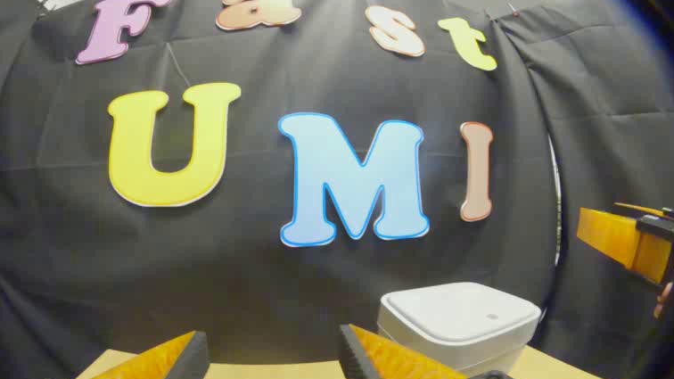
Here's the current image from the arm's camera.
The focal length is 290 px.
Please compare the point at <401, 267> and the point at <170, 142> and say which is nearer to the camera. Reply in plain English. Of the point at <401, 267> and the point at <170, 142>, the one in front from the camera's view is the point at <170, 142>.
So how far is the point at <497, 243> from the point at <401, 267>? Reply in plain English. The straight-line distance between the point at <497, 243> and the point at <401, 267> is 34.8 centimetres.
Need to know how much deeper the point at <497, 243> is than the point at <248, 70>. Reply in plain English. The extra depth of the point at <497, 243> over the point at <248, 70> is 13.3 centimetres.
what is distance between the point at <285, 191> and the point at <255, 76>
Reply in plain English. As the crow flies, the point at <285, 191> to the point at <255, 76> is 32.6 centimetres.
